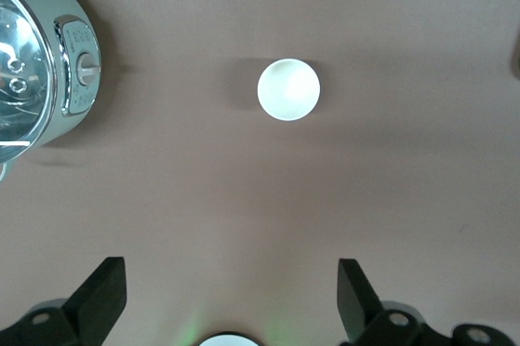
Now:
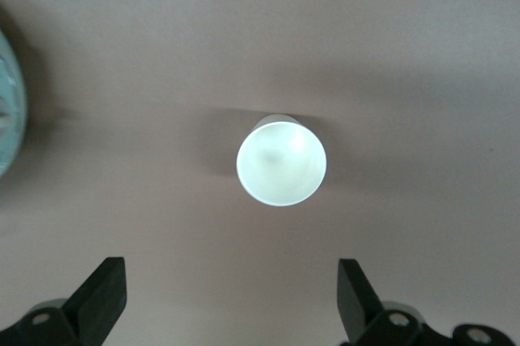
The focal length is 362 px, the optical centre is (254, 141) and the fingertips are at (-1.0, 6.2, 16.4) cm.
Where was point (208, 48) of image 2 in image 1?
[231, 13]
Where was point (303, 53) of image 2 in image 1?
[301, 13]
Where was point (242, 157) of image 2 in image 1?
[259, 85]
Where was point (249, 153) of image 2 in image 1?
[264, 83]
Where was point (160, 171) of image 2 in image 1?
[197, 108]
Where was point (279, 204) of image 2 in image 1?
[286, 118]
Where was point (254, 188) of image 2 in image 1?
[268, 107]
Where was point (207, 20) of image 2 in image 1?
out of view
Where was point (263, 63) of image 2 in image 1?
[272, 22]
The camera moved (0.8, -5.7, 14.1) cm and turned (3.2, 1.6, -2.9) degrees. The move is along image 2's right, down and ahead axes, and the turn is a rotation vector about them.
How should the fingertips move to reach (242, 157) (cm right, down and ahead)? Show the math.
Match in image 1: (259, 85)
Lens distortion: small
With the camera's turn undone = (259, 85) rotated by (-3.2, -1.6, 2.9) degrees = (251, 106)
Shift in y = 106 − 157 = -51 px
Pixels from centre = 106 − 141 = -35 px
Depth = (focal length × move down − pixels from centre × move ahead) / shift = (362 × (-5.7) − (-35) × 14.1) / (-51) = (-2063.4 − (-493.5)) / (-51) = -1569.9 / (-51) = 30.8 cm
Right of the camera = (x − centre x) × depth / focal length = (242 − 254) × 30.8 / 362 = -1.0 cm
Down from the camera = (y − centre y) × depth / focal length = (157 − 141) × 30.8 / 362 = 1.4 cm
Offset = (right, down, depth) − fingertips = (-1.0, 1.4, 30.8) − (-1.0, 6.2, 16.4) = (0.0, -4.8, 14.4) cm
Between the fingers? no
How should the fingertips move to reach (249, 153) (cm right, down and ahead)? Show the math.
Match in image 1: (264, 83)
Lens distortion: small
With the camera's turn undone = (264, 83) rotated by (-3.2, -1.6, 2.9) degrees = (256, 104)
Shift in y = 104 − 153 = -49 px
Pixels from centre = 104 − 141 = -37 px
Depth = (focal length × move down − pixels from centre × move ahead) / shift = (362 × (-5.7) − (-37) × 14.1) / (-49) = (-2063.4 − (-521.7)) / (-49) = -1541.7 / (-49) = 31.5 cm
Right of the camera = (x − centre x) × depth / focal length = (249 − 254) × 31.5 / 362 = -0.4 cm
Down from the camera = (y − centre y) × depth / focal length = (153 − 141) × 31.5 / 362 = 1.0 cm
Offset = (right, down, depth) − fingertips = (-0.4, 1.0, 31.5) − (-1.0, 6.2, 16.4) = (0.6, -5.2, 15.1) cm
Between the fingers? no
